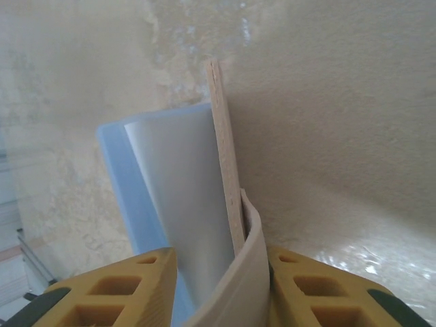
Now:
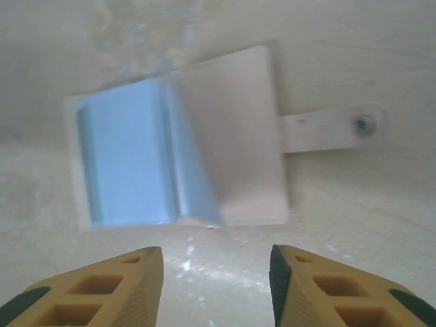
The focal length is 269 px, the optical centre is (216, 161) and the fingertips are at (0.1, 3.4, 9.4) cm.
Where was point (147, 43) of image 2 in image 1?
[199, 52]
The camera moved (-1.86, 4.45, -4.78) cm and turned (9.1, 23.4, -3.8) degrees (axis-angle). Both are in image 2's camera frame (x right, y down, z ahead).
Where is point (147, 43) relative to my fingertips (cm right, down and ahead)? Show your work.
Match in image 1: (199, 52)
Lens distortion: small
Corrected for the turn = (199, 52) rotated by (-9.1, -23.4, 3.8) degrees = (90, 86)
Parallax in x = 90 - 147 = -57 px
Pixels from centre = 90 - 216 = -126 px
Depth = (focal length * move right - pixels from centre * move ahead) / parallax = (269 * (-1.86) - (-126) * (-4.78)) / (-57) = (-500.34 - 602.28) / (-57) = -1102.62 / (-57) = 19.3 cm
Right of the camera = (x - centre x) * depth / focal length = (147 - 216) * 19.3 / 269 = -5.0 cm
Down from the camera = (y - centre y) * depth / focal length = (43 - 161) * 19.3 / 269 = -8.5 cm
From the fingertips = (right, down, depth) - fingertips = (-5.0, -8.5, 19.3) - (0.1, 3.4, 9.4) = (-5.1, -11.9, 9.9) cm
If I closed now, would that point be between the fingertips? no
